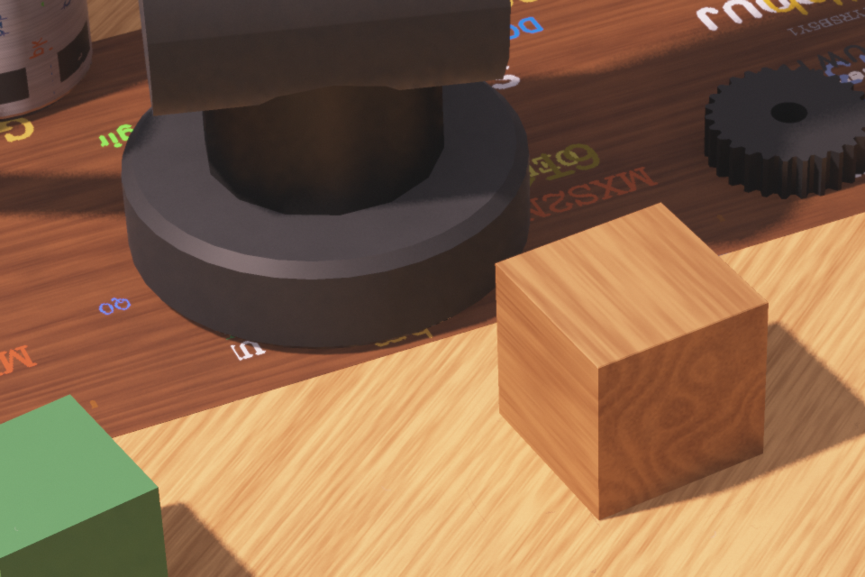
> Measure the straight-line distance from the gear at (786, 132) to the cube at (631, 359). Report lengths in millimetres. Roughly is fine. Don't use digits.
one hundred eighty-six millimetres
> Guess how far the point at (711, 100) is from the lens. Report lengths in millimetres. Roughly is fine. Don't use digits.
one thousand one hundred sixty millimetres
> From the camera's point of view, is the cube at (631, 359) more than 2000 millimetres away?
no
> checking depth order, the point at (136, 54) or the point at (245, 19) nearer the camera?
the point at (245, 19)
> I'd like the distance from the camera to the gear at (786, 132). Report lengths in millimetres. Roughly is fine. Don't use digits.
one thousand one hundred forty-two millimetres
